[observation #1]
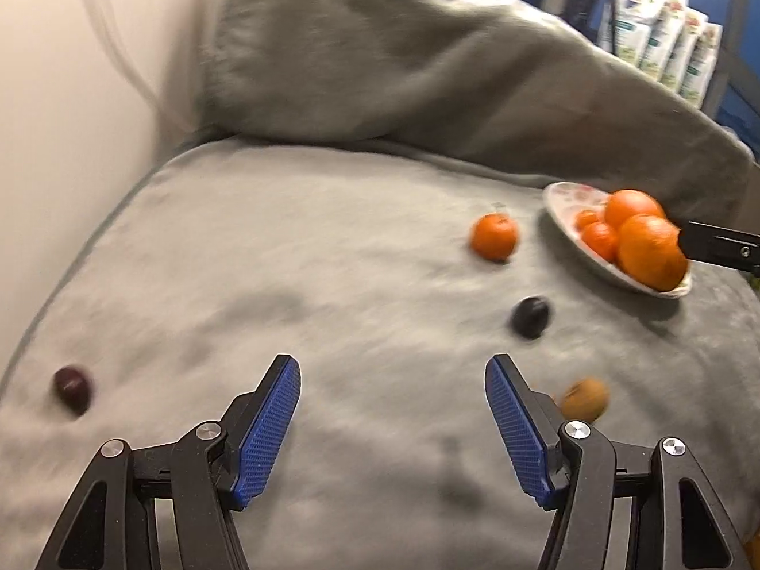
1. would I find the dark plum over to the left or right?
Right
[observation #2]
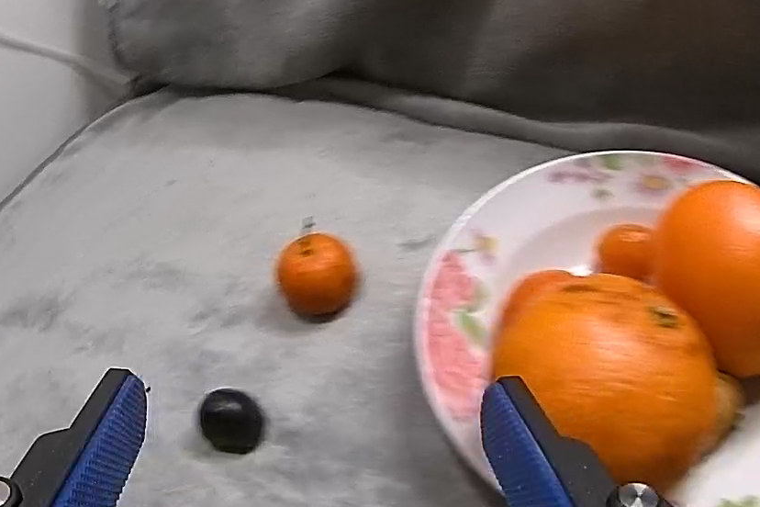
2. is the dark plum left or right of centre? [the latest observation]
Left
